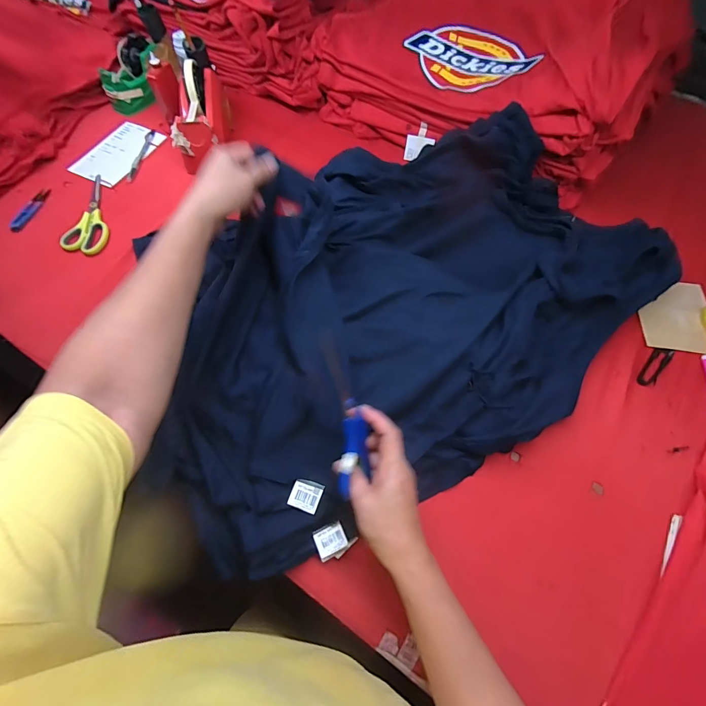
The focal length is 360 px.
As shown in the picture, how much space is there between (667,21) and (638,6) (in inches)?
2.25

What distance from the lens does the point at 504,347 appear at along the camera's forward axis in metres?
0.438

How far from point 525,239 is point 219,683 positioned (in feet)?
1.827

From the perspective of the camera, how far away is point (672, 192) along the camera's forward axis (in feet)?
2.213

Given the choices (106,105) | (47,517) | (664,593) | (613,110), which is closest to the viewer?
(47,517)

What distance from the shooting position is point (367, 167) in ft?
1.816

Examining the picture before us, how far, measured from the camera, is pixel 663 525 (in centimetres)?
42.0

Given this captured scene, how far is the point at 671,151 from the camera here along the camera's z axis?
28.32 inches

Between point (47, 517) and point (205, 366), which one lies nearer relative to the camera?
point (47, 517)

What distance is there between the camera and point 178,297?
1.072ft

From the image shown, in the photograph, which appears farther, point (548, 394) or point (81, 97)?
point (81, 97)

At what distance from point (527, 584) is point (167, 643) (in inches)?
14.87

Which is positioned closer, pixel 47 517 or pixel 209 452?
pixel 47 517

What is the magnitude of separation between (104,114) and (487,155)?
787 mm

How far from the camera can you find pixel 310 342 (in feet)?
1.434

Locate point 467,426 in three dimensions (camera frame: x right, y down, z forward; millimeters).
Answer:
(138, 88, 435)

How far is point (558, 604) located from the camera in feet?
1.306

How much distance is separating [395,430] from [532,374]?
0.210 meters

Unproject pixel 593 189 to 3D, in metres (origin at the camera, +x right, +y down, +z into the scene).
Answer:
(0.415, -0.283, 0.624)

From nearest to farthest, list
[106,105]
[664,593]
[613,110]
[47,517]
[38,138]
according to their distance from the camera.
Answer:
1. [47,517]
2. [664,593]
3. [613,110]
4. [38,138]
5. [106,105]

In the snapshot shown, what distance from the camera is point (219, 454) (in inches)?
16.30

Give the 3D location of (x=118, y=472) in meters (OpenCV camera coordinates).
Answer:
(-0.159, 0.081, 0.244)

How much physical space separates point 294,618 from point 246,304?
16.82 inches
